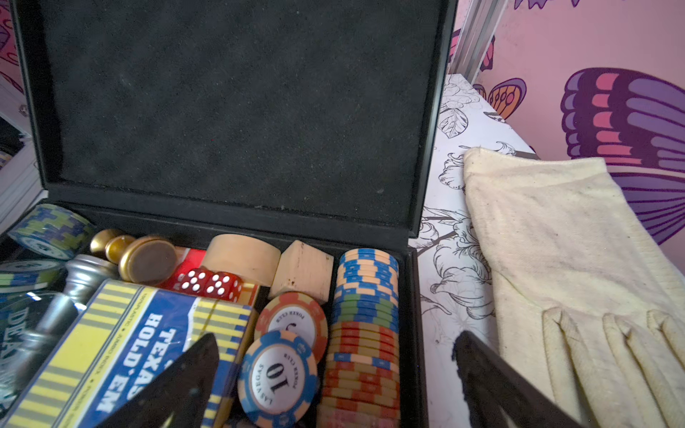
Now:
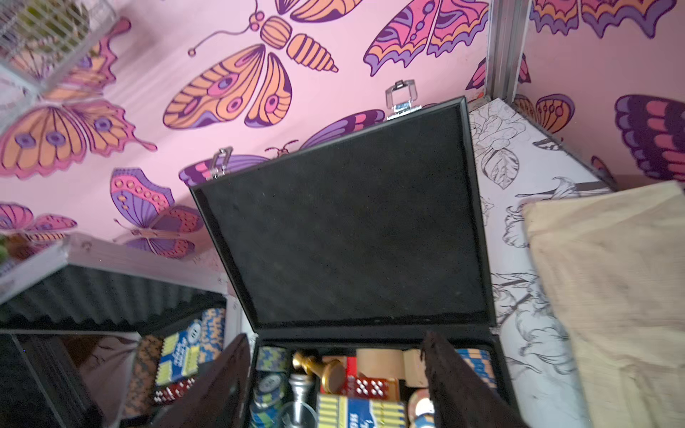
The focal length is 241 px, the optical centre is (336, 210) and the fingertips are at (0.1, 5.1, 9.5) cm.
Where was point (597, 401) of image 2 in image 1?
[513, 346]
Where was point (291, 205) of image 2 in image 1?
out of view
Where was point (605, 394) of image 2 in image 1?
[523, 339]
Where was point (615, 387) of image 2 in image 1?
[535, 331]
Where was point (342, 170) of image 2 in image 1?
out of view
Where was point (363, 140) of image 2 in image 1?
out of view
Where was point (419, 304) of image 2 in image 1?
[326, 196]
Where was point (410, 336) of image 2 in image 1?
[300, 230]
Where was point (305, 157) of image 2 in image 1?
out of view
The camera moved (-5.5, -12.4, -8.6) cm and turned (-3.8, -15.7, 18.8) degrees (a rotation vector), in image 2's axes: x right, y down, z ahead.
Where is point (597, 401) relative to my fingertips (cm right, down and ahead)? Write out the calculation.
Match in image 1: (513, 346)
Lens distortion: small
Corrected for the turn = (513, 346) rotated by (3.8, 15.7, -18.8) degrees = (683, 272)
Parallax in y = 272 - 401 = -129 px
Pixels from centre = 272 - 210 = 62 px
Depth = (focal length * move down - pixels from centre * move ahead) / parallax = (241 * (-12.4) - 62 * (-8.6)) / (-129) = (-2988.4 - (-533.2)) / (-129) = -2455.2 / (-129) = 19.0 cm
Right of the camera: about 20.7 cm
Down from the camera: about 14.1 cm
From the fingertips = (right, down, depth) - fingertips = (20.7, 14.1, 19.0) - (0.1, 5.1, 9.5) = (20.6, 9.0, 9.5) cm
Between the fingers? no
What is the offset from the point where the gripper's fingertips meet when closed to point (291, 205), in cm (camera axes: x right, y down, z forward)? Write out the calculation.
Match in image 1: out of view, so can't triangulate
Depth by eye: about 26.8 cm
Right of the camera = (x - centre x) * depth / focal length = (291 - 336) * 26.8 / 241 = -5.0 cm
Down from the camera = (y - centre y) * depth / focal length = (205 - 210) * 26.8 / 241 = -0.6 cm
From the fingertips = (right, down, depth) - fingertips = (-5.0, -0.6, 26.8) - (0.1, 5.1, 9.5) = (-5.1, -5.7, 17.3) cm
Between the fingers? no
